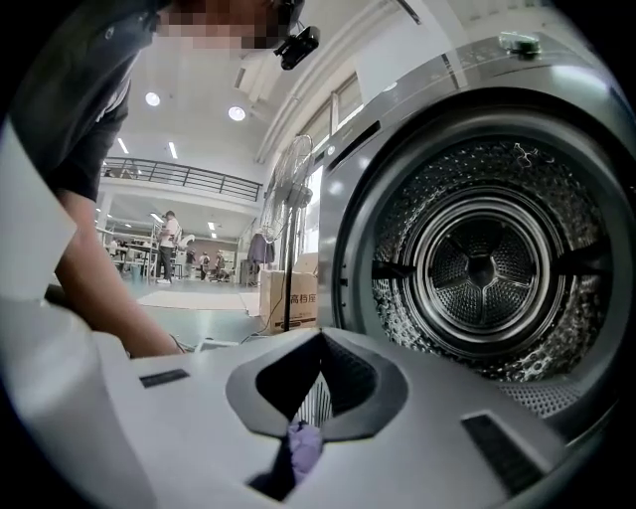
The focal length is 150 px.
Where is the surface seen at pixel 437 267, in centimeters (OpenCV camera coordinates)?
(45.8, 5.6, 49.9)

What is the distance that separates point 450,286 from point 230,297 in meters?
2.484

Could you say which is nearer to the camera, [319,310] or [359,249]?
[359,249]

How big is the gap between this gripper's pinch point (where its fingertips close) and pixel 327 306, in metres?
0.185

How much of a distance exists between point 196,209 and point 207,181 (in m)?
0.936

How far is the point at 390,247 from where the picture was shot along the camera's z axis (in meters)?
0.532

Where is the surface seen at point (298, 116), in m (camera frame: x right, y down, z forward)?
(-0.550, -3.430, 2.970)

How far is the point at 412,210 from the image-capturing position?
0.470m

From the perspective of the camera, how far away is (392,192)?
0.205 meters

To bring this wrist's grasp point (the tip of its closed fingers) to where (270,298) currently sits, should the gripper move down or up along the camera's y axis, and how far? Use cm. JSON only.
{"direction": "down", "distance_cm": 27.0}

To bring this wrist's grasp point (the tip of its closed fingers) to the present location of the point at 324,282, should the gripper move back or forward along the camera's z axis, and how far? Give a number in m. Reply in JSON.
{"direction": "forward", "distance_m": 0.193}

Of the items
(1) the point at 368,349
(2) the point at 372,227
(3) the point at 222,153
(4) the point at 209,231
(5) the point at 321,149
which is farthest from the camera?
(4) the point at 209,231

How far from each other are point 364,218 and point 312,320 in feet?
3.746

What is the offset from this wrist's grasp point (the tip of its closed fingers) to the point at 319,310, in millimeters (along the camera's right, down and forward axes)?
(5, 68, 201)

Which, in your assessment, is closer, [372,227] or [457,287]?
[372,227]

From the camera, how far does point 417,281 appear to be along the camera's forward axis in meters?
0.531

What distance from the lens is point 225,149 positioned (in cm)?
367.3

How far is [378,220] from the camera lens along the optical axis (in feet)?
0.768

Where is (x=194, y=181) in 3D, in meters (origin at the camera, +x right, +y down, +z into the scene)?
(-3.749, -2.145, 3.421)

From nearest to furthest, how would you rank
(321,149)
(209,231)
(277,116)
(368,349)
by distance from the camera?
(368,349), (321,149), (277,116), (209,231)

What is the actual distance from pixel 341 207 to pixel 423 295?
505 millimetres

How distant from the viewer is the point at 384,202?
0.709 feet

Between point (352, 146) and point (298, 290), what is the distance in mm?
1005

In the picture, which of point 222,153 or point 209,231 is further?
point 209,231

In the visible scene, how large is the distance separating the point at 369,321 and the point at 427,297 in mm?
417

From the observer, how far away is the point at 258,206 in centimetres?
447.7

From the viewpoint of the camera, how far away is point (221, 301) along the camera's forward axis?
5.673 ft
